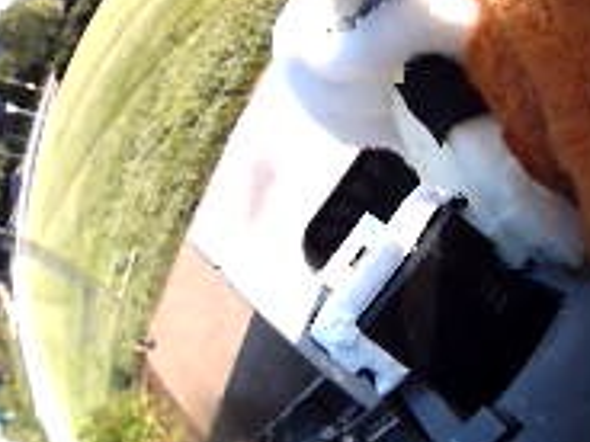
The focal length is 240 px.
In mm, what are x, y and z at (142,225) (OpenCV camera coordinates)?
(-1180, 50, 1680)

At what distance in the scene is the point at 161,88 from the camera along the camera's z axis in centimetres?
170.5

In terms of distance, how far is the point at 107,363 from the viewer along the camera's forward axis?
2007 mm

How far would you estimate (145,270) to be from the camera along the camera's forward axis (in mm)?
1636

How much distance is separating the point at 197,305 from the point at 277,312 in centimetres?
108.2

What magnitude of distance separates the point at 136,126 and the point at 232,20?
1.299m

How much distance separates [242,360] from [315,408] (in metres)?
0.671

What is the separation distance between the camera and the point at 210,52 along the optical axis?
4.685 feet

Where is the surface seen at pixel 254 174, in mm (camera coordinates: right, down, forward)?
(-89, -104, 533)

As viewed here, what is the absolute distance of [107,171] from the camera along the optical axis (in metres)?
2.151

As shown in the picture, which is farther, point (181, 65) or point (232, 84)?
point (181, 65)

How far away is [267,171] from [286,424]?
0.830 m

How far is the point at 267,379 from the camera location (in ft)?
3.663

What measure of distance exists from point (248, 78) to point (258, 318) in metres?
1.310

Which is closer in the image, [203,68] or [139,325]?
[203,68]

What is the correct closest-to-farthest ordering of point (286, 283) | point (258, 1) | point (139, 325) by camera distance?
point (286, 283) < point (258, 1) < point (139, 325)

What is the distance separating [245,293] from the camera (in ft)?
1.765

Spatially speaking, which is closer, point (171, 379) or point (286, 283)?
point (286, 283)

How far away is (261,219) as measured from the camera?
1.711 feet

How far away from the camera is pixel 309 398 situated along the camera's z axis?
66.6 centimetres

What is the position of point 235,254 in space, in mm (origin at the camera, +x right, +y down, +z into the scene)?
(-137, 80, 554)

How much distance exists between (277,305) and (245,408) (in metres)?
1.153

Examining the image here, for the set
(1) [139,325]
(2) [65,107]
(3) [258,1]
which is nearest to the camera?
(3) [258,1]
